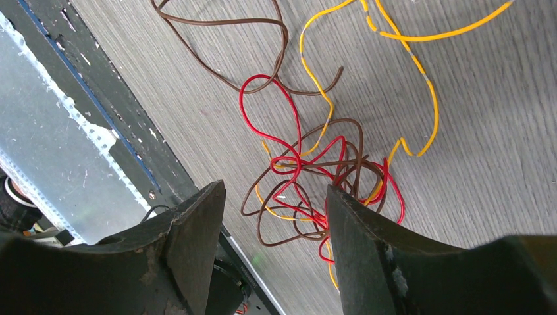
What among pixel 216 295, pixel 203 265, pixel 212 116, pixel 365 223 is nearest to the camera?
pixel 365 223

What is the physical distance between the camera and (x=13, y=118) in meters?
0.425

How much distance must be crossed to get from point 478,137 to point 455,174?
0.085 feet

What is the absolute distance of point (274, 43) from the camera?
0.171 metres

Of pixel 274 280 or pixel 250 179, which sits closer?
pixel 250 179

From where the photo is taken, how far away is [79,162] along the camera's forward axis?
39.5cm

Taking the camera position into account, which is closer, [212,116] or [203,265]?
[203,265]

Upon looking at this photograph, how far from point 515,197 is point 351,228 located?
4.61 inches

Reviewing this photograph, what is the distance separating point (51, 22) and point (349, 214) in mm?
325

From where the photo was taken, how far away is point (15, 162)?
1.749 feet

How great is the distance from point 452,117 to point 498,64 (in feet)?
0.099

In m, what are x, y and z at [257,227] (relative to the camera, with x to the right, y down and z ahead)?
(-0.020, 0.069, 0.277)

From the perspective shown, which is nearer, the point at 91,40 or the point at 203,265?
the point at 203,265

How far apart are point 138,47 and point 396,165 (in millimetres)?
214

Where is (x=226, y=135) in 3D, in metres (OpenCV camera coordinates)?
(-0.042, -0.018, 0.233)

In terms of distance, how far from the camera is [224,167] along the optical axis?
0.256 metres

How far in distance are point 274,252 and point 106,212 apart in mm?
310

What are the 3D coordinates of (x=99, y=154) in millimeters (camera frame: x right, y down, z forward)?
(-222, -3, 352)

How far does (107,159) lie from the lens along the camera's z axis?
0.349 metres

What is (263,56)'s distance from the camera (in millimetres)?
179

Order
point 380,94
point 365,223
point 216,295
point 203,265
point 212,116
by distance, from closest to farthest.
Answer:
point 365,223, point 203,265, point 380,94, point 212,116, point 216,295

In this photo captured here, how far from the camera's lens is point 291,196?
0.768 feet

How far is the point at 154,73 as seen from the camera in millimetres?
236
